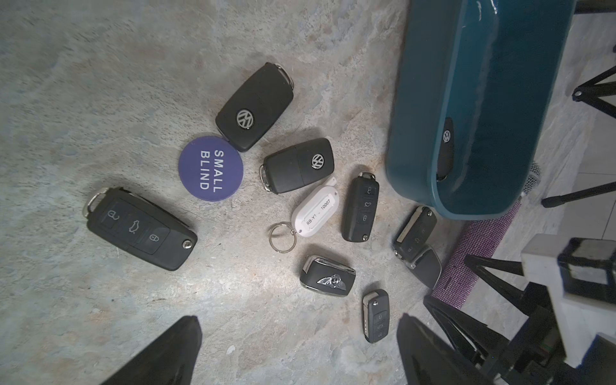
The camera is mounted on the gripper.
Lining the jaws up with the purple token requires a translation of 69 mm to the left and 36 mm up.
To point right at the dark teal storage box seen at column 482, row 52, I need to shift 223 mm to the right and 121 mm up.
Measured at the fingertips, my distance to the VW car key seen at column 127, row 219 is 127 mm.
